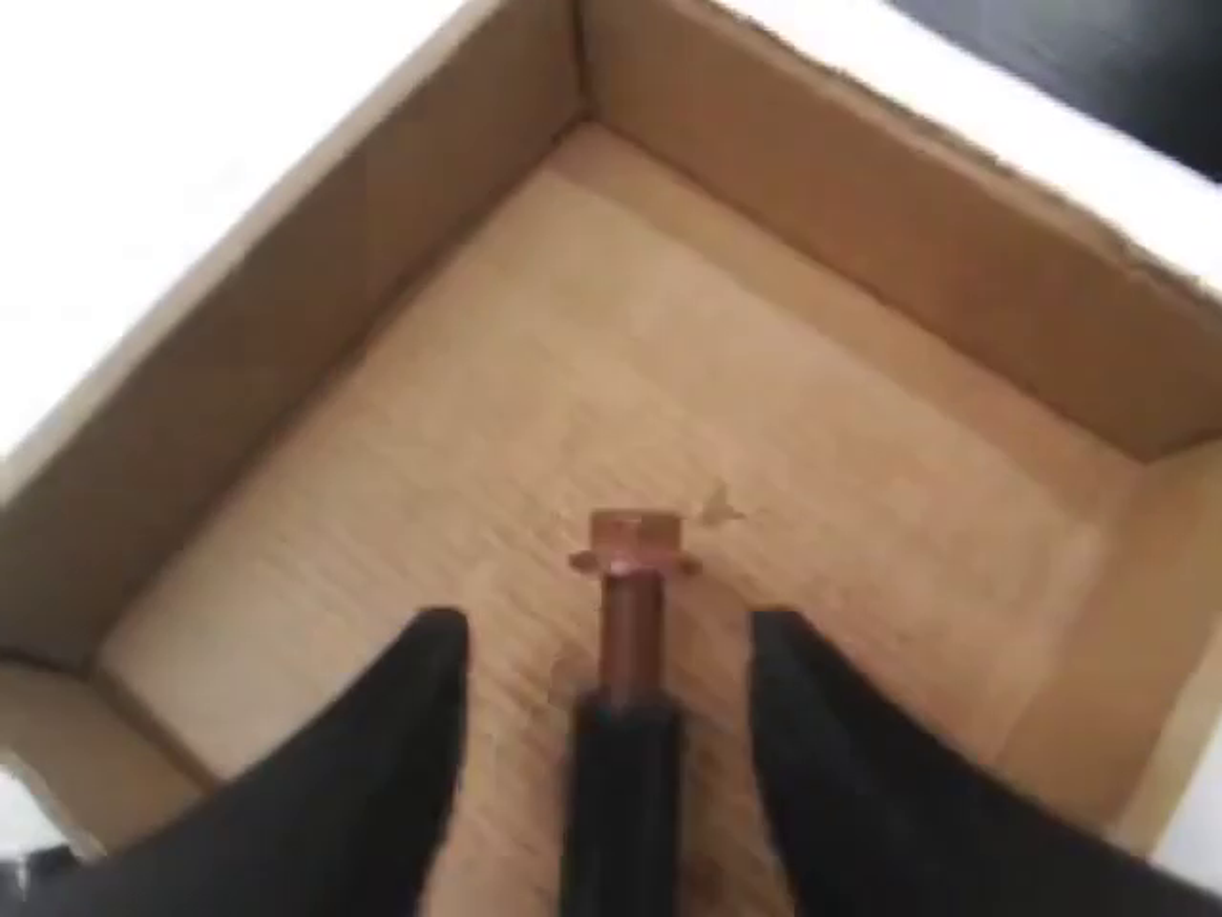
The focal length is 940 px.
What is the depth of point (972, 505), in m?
0.176
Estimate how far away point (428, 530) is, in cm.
17.4
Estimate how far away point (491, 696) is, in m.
0.163
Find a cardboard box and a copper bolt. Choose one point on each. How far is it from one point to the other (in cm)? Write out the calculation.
Cardboard box: pixel (621, 253), depth ≈ 19.5 cm
Copper bolt: pixel (634, 553), depth ≈ 15.1 cm
Gap in the image plane ≈ 5.6 cm
Depth gap = 19.5 − 15.1 = 4.4 cm
Straight-line distance = √(gap in the image plane² + depth gap²) = √(5.6² + 4.4²) = 7.1 cm
